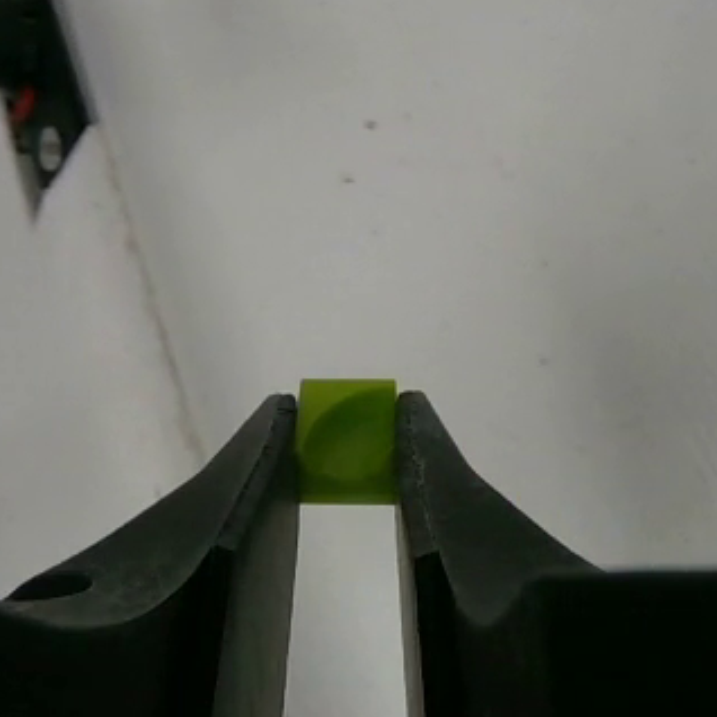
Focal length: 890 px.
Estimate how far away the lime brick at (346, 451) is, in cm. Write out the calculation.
Actual size ≈ 2.0 cm
Edge pixels: (346, 379), (346, 503)
Apparent size = 503 − 379 = 124 px
Distance from the camera = focal length × actual size ÷ apparent size = 890 × 2.0 ÷ 124 = 14.4 cm
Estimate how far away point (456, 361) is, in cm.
34.5
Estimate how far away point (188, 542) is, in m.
0.086
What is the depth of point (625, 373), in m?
0.290
